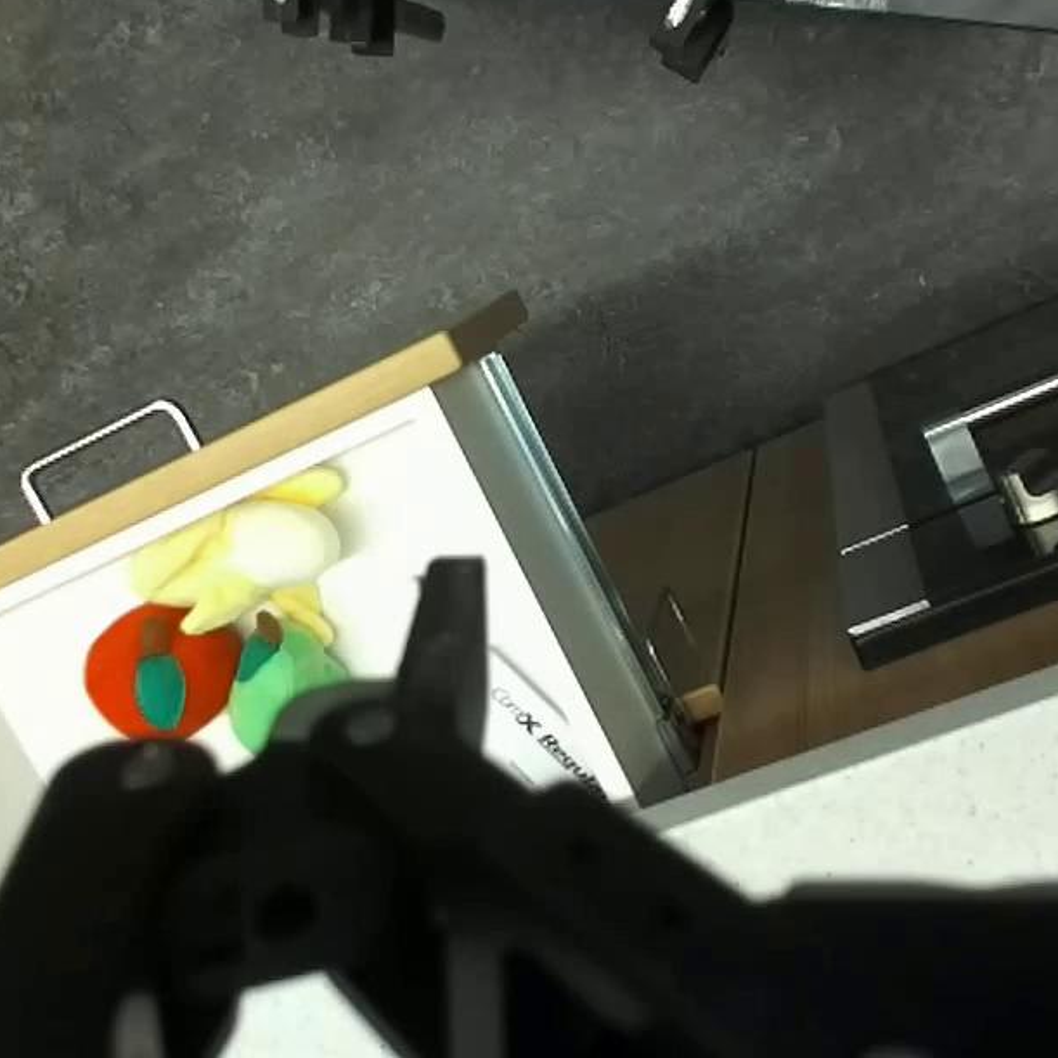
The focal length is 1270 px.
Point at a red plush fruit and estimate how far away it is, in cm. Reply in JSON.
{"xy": [206, 653], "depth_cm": 70.2}
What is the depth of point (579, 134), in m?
1.338
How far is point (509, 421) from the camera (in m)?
0.663
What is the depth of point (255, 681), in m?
0.700
